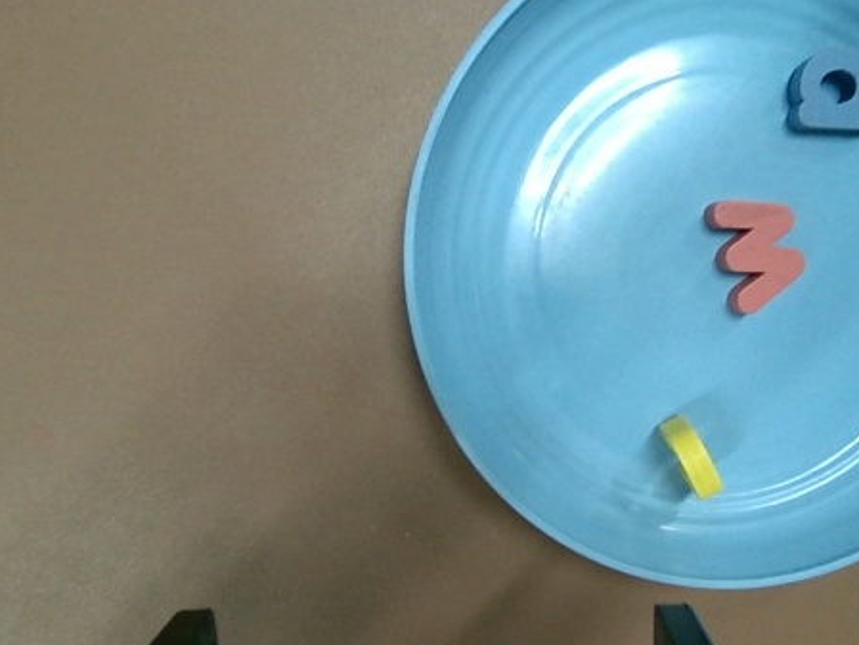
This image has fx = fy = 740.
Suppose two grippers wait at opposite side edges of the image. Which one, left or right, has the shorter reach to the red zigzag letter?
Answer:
Right.
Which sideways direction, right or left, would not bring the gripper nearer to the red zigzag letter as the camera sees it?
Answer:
Left.
